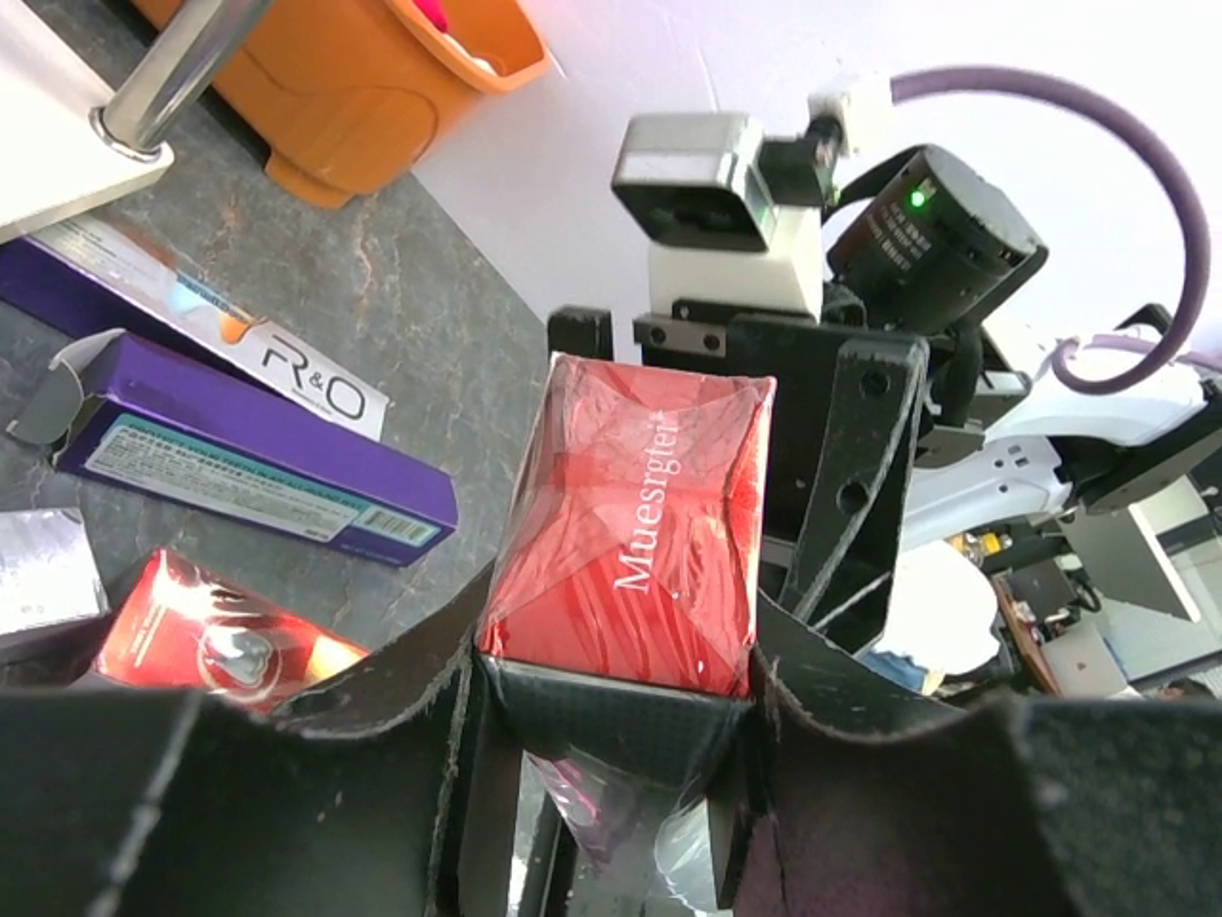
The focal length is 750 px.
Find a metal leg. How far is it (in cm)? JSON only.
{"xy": [205, 29], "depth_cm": 31.6}
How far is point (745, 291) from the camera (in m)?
0.242
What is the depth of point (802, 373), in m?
0.231
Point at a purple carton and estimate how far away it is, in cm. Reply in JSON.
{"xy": [138, 419], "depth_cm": 30.8}
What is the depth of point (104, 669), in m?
0.252
